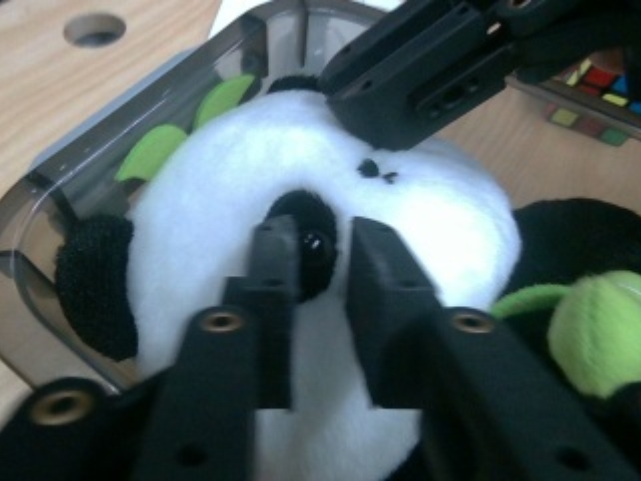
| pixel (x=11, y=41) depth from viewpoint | 13 inches |
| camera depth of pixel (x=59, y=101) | 12 inches |
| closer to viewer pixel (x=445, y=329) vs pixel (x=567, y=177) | Pixel (x=445, y=329) |
